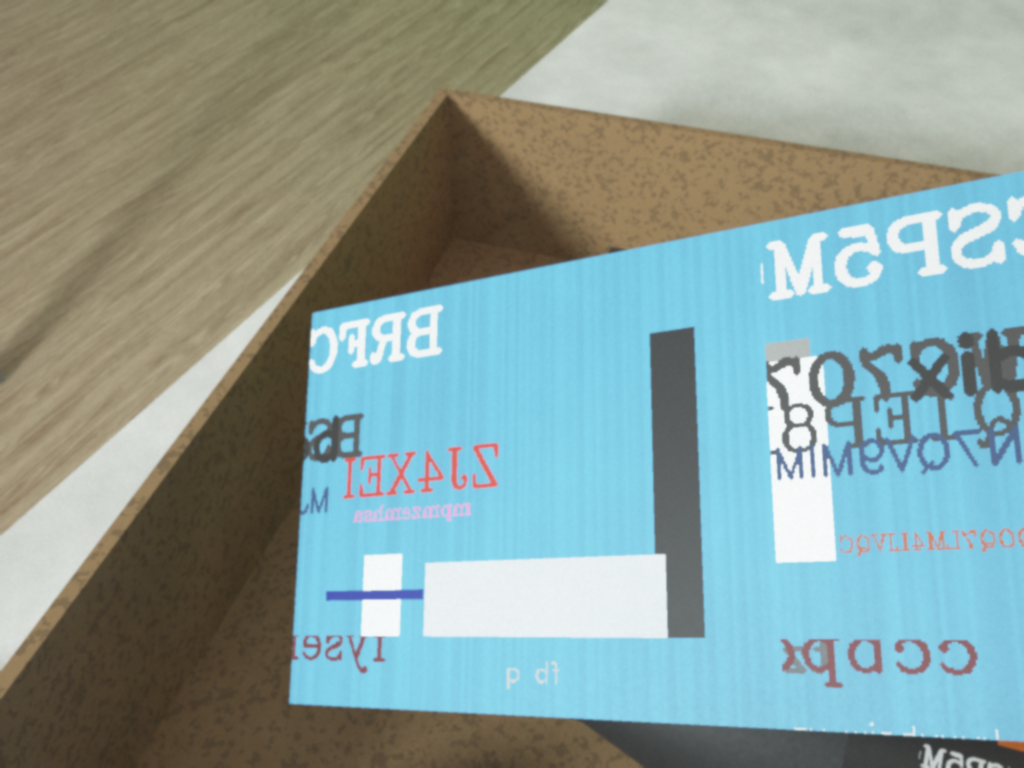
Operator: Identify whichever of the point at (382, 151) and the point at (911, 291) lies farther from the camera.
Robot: The point at (382, 151)
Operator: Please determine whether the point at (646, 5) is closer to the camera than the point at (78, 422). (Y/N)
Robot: Y
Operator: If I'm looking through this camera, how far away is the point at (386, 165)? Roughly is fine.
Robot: 15 inches
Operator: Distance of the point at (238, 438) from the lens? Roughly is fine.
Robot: 12 inches
